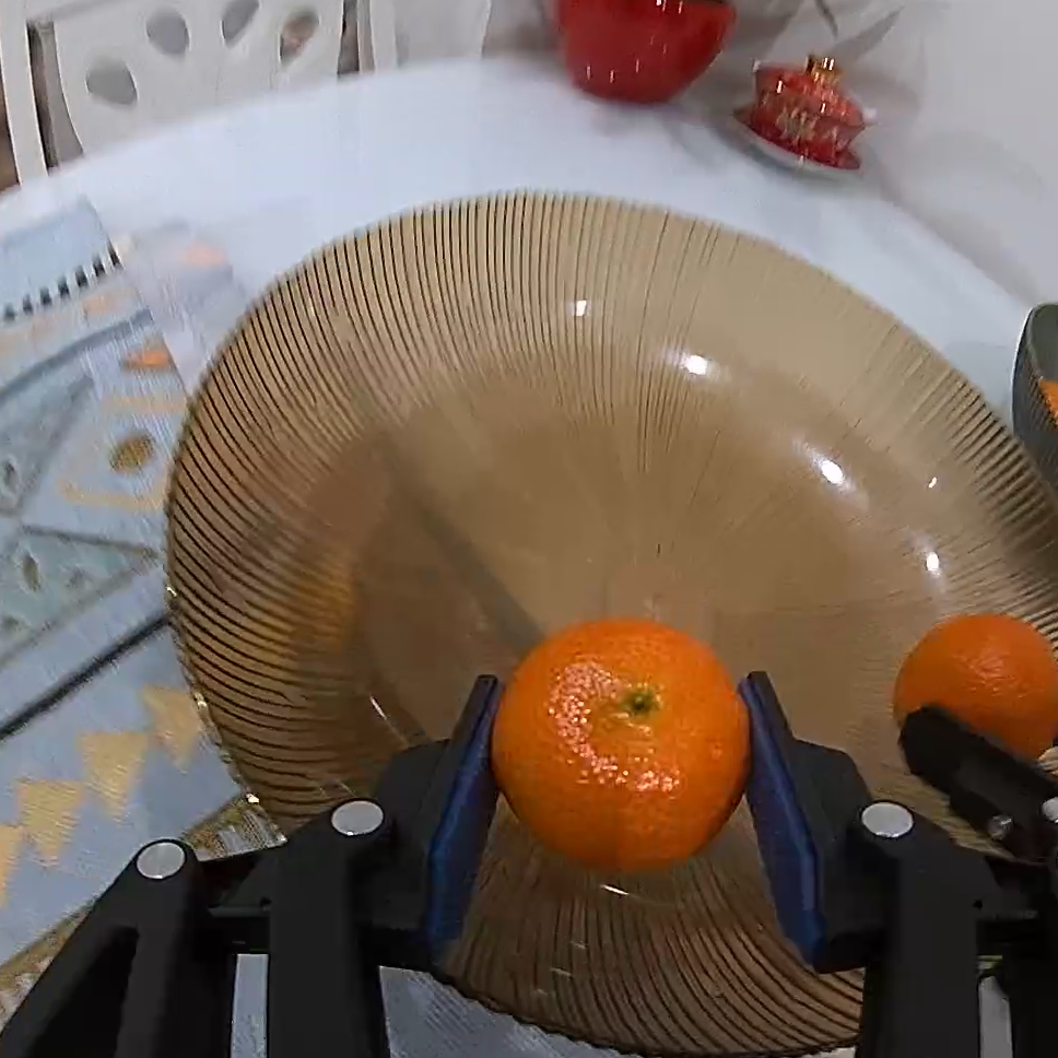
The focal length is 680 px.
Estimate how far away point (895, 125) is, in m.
0.484
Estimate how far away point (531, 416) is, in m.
0.232
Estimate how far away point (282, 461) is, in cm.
14.7
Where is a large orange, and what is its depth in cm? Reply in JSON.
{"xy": [620, 745], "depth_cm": 9.3}
